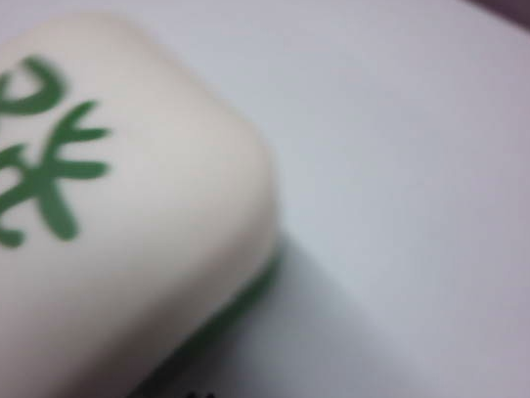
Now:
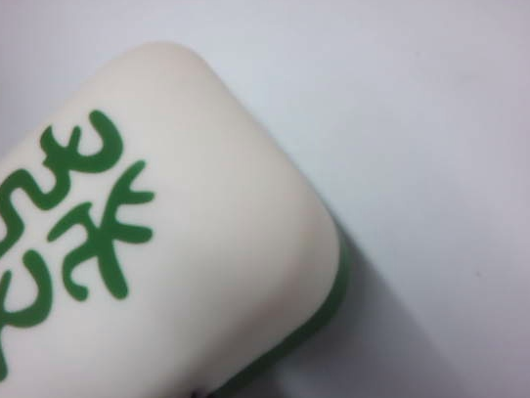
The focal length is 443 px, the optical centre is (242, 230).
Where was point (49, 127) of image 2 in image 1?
moved
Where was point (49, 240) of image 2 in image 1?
moved
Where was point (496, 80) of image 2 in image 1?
out of view
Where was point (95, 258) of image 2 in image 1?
moved
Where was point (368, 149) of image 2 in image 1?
out of view
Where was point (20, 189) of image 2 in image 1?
moved
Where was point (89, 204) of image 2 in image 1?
moved
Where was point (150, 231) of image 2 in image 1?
moved
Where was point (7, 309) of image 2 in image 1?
out of view
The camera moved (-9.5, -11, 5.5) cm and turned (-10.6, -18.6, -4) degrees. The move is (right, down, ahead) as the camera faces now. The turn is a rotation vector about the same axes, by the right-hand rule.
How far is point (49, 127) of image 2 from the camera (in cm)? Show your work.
Match in image 1: it moved, so can't triangulate
Depth by eye ≈ 11.5 cm
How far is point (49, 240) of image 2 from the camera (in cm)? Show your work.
Match in image 1: it moved, so can't triangulate
Depth by eye ≈ 10.1 cm
